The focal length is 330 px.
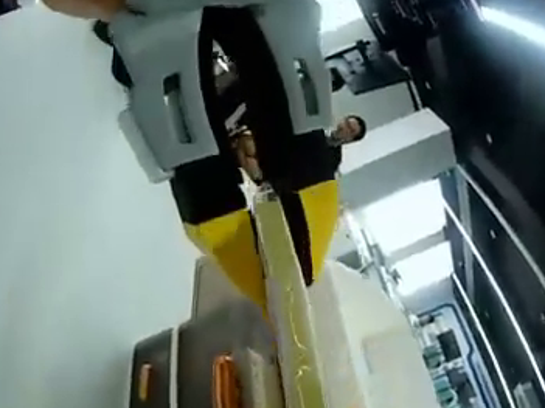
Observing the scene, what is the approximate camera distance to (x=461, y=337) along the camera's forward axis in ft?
14.25

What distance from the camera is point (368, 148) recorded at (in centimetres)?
429.6

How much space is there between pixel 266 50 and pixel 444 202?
17.459 ft

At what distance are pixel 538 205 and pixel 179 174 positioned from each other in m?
3.45

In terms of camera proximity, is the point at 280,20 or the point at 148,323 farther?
the point at 148,323

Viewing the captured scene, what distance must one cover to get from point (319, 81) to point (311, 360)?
10.9cm

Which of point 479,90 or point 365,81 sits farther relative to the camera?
point 479,90

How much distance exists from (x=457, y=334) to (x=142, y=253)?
17.970ft

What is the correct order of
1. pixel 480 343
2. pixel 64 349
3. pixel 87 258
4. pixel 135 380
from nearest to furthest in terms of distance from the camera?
pixel 64 349
pixel 135 380
pixel 87 258
pixel 480 343

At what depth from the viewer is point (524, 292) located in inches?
121.12

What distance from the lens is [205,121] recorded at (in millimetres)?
112

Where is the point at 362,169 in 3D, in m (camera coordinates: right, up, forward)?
(1.169, 0.472, 4.214)

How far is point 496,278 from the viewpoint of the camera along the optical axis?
12.623 ft

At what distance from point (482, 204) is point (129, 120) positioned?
460.0 cm

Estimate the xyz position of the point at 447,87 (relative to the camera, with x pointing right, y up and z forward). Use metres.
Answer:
(2.067, 1.542, 3.468)

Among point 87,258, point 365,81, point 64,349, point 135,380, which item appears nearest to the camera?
point 64,349

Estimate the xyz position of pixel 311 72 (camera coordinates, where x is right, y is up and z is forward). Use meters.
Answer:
(0.014, 0.056, 0.130)

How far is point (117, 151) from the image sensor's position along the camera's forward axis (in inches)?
17.40

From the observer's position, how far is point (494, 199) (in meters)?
3.31

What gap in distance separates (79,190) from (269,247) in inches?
12.70

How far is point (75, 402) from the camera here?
0.20 meters

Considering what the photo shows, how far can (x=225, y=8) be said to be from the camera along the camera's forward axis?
113 mm

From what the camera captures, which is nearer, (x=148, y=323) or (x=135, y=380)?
(x=135, y=380)
